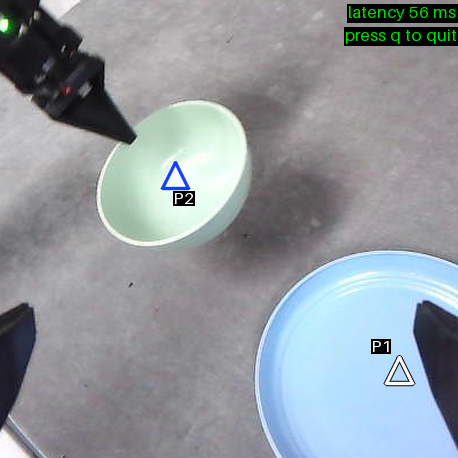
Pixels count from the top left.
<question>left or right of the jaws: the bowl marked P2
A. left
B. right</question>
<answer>A</answer>
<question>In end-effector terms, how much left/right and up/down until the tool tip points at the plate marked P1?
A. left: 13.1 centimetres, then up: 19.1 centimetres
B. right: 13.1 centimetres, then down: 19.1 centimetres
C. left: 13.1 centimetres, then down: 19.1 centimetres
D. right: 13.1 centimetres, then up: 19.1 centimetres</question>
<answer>B</answer>
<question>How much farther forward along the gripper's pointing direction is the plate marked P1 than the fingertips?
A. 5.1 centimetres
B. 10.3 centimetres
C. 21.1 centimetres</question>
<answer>C</answer>
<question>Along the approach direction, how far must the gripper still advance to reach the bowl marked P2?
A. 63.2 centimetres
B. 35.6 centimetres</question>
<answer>B</answer>
